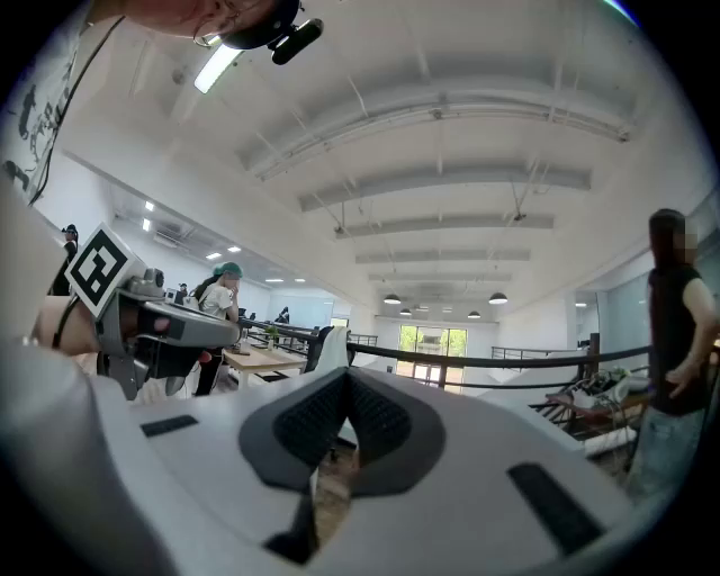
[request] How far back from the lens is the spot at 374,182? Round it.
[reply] around 296 cm
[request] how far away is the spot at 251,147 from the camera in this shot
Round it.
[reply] around 207 cm
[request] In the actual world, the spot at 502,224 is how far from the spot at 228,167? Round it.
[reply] around 576 cm
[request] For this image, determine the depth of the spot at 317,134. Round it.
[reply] around 184 cm
